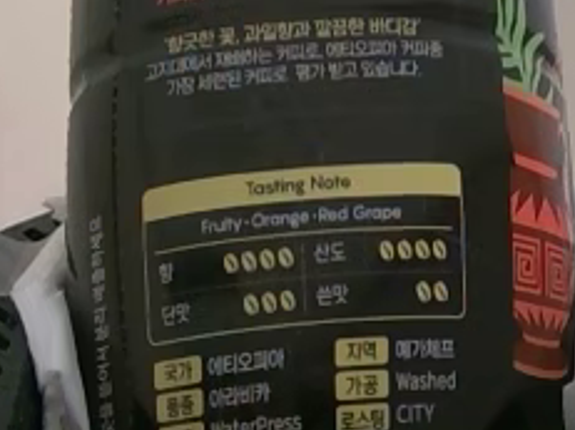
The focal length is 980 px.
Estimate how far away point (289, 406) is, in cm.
9.3
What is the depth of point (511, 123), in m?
0.103
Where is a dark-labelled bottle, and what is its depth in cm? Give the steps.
Position in the image: (307, 130)
Edge pixels: (69, 141), (564, 114)
Size in pixels = √((564 − 69)² + (141 − 114)²) = 496 px
Real size ≈ 5.3 cm
Distance = focal length × real size ÷ size in pixels = 980 × 5.3 ÷ 496 = 10.5 cm
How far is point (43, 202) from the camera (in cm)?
25.8
